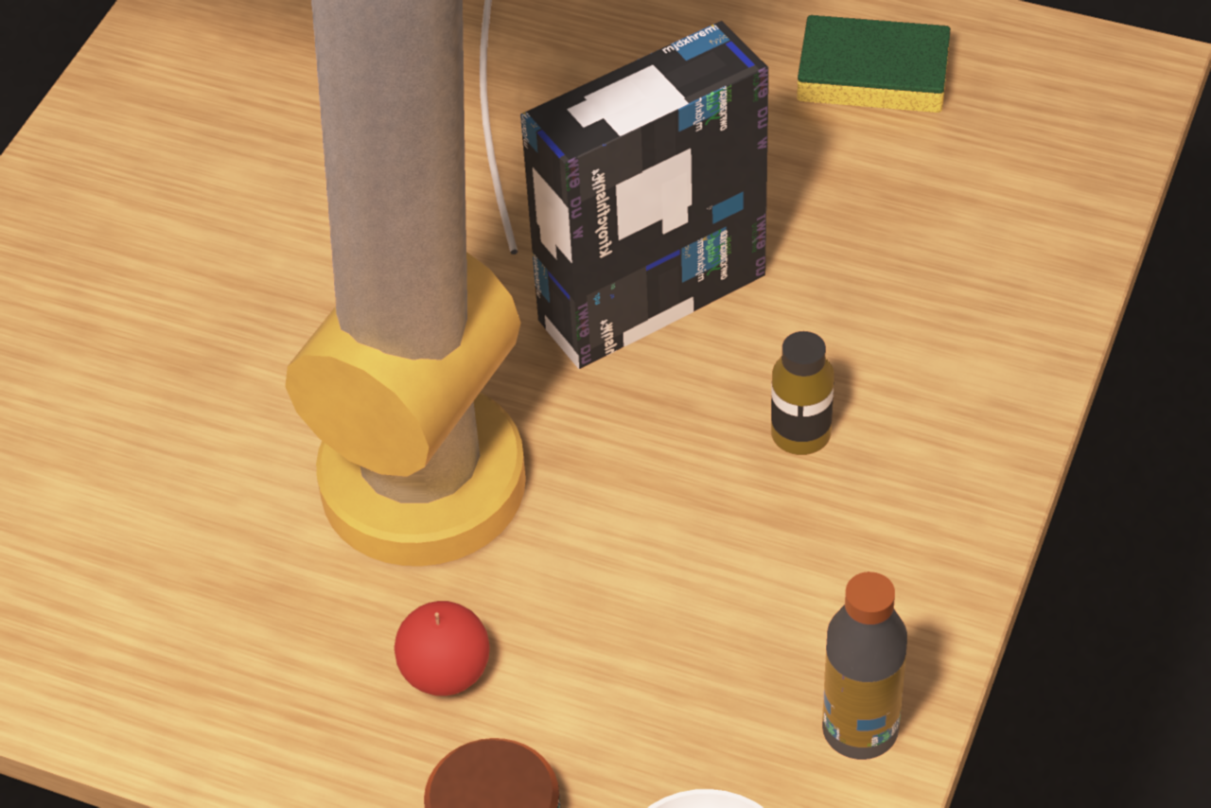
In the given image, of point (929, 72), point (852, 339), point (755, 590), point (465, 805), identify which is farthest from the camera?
point (929, 72)

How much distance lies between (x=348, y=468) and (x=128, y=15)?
0.56 metres

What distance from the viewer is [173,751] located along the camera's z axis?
5.519ft

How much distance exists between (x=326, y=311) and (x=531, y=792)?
0.47 m

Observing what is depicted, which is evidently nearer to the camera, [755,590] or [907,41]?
[755,590]

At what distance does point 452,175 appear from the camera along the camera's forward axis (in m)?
1.53

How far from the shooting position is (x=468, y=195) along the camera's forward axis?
6.539 ft

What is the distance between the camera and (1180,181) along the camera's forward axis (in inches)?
113.25

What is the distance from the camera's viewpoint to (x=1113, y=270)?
6.296 ft

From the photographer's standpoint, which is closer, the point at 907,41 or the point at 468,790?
the point at 468,790

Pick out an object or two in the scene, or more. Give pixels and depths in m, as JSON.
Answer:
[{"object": "bottle", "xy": [802, 395], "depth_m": 1.769}, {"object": "sponge", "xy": [873, 63], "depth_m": 2.030}]

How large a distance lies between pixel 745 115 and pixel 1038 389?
29.2 cm

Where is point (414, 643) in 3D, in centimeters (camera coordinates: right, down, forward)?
(-12.3, 15.5, 166.6)

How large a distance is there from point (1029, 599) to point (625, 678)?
914 millimetres

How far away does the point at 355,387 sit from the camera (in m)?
1.65

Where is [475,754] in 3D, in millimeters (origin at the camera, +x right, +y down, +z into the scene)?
(-82, 222, 1631)

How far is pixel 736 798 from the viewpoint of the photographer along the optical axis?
1600 millimetres

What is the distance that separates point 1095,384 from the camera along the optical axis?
73.12 inches
